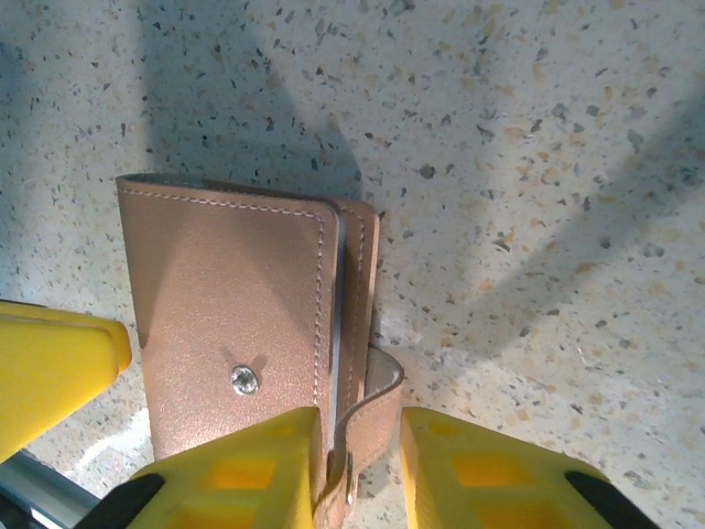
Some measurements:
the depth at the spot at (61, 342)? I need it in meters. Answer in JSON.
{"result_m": 0.099}

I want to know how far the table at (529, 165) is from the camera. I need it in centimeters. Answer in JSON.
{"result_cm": 9.3}

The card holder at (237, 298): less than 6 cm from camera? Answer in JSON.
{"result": false}

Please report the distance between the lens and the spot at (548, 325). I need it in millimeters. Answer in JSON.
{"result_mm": 101}

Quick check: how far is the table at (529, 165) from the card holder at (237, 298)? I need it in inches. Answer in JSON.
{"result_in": 3.0}

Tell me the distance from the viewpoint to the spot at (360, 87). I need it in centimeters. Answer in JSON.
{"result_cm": 10.4}

